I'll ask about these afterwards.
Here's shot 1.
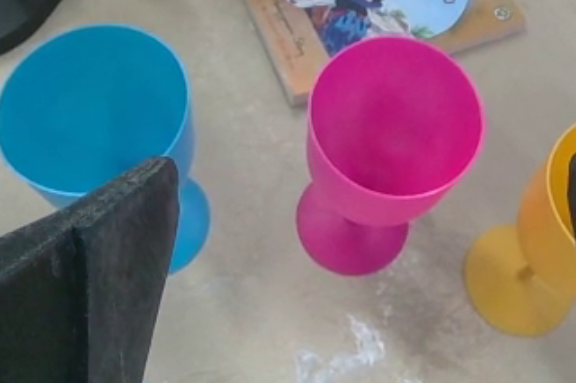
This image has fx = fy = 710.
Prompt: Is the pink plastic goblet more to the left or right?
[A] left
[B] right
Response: [B]

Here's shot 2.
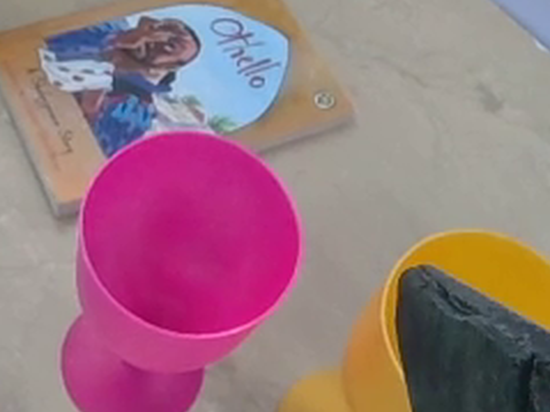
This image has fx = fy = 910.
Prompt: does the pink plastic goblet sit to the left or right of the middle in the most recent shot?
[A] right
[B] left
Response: [B]

